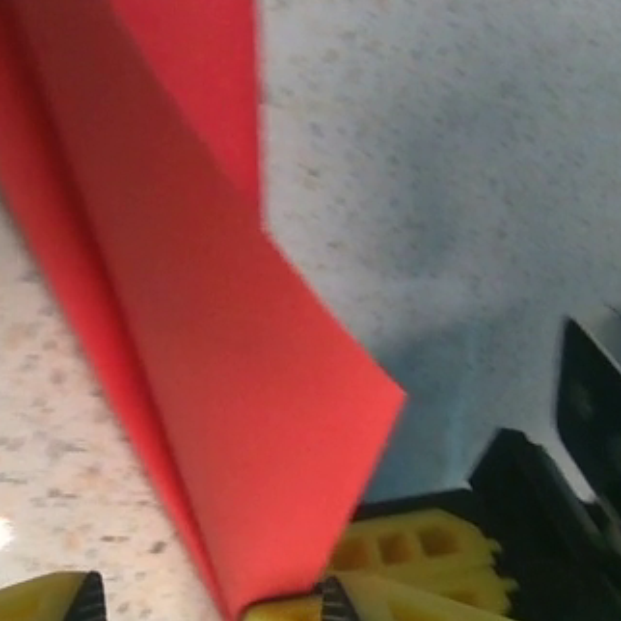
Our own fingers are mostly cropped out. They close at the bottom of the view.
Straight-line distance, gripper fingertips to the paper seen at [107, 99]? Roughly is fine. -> 8 centimetres
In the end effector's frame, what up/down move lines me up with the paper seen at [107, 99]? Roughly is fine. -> 5 centimetres up
